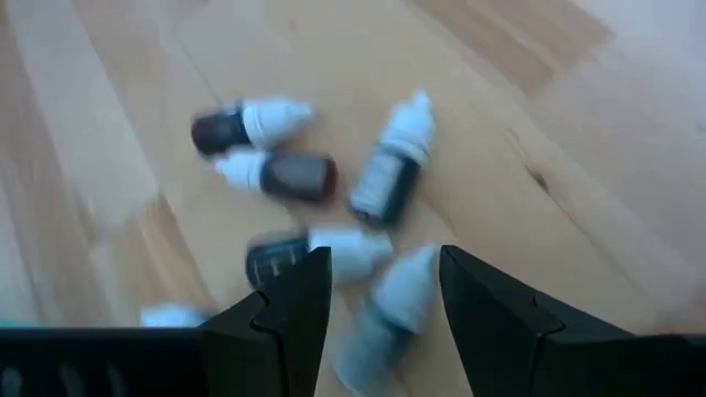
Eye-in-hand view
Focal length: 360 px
(1) Taking 28 centimetres as the threshold, is the spot at pixel [255, 72] beyond it from the camera?
[A] Yes [B] No
Solution: [B] No
(2) distance from camera to the spot at pixel [452, 98]?
[A] 7.1 centimetres [B] 3.8 centimetres [C] 13.5 centimetres [D] 2.0 centimetres
Solution: [C] 13.5 centimetres
(3) Between the spot at pixel [175, 263] and the spot at pixel [329, 232], what's closest to the camera?
[A] the spot at pixel [329, 232] [B] the spot at pixel [175, 263]
Solution: [A] the spot at pixel [329, 232]
(4) What's the distance from my viewpoint to the spot at pixel [430, 214]?
[A] 20.5 centimetres [B] 12.6 centimetres
Solution: [B] 12.6 centimetres
(5) Estimate the distance between the camera and the spot at pixel [609, 23].
[A] 8.7 centimetres [B] 12.6 centimetres
Solution: [B] 12.6 centimetres
(6) For the log: distance between the spot at pixel [652, 312] and the spot at pixel [175, 263]?
[A] 28.2 centimetres [B] 16.7 centimetres
Solution: [B] 16.7 centimetres
(7) What's the distance to the spot at pixel [652, 312] from the camera position?
[A] 15.7 centimetres [B] 10.1 centimetres
Solution: [B] 10.1 centimetres
